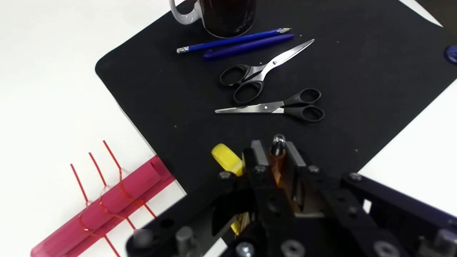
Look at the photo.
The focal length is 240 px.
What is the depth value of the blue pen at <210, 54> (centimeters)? About 35.9cm
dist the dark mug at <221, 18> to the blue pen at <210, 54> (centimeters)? About 5.1cm
